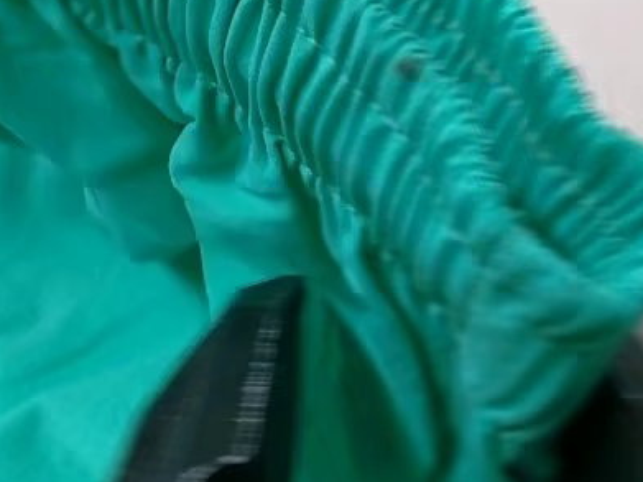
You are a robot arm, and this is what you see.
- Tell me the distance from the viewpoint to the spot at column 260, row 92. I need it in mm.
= 91
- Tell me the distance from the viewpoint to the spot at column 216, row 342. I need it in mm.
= 77
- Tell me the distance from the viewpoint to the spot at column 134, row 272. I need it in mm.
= 151
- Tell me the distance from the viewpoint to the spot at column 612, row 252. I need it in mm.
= 62
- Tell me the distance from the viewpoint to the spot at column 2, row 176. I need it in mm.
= 179
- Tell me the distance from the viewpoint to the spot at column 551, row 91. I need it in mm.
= 66
